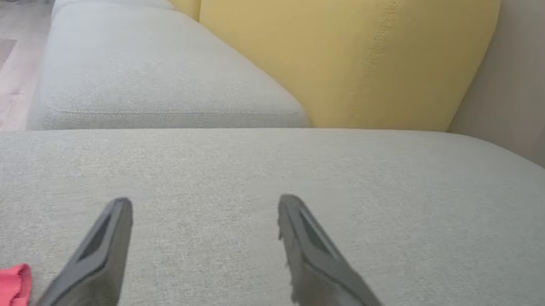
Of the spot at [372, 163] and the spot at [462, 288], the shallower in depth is the spot at [462, 288].
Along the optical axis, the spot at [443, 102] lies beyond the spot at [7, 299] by 69.8 cm.
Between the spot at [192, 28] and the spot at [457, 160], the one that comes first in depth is the spot at [457, 160].
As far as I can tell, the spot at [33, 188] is 32.2 cm from the camera.
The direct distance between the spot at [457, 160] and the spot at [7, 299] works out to 61.4 cm.
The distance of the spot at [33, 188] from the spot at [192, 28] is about 106.7 cm.
